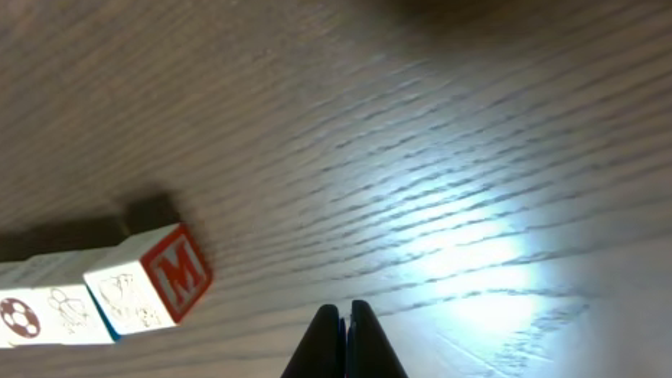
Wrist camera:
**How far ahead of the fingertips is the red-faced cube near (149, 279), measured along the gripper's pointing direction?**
roughly 6.4 cm

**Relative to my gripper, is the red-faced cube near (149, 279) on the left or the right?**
left

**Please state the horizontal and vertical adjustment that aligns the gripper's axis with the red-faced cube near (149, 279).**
6.8 cm left, 3.4 cm down

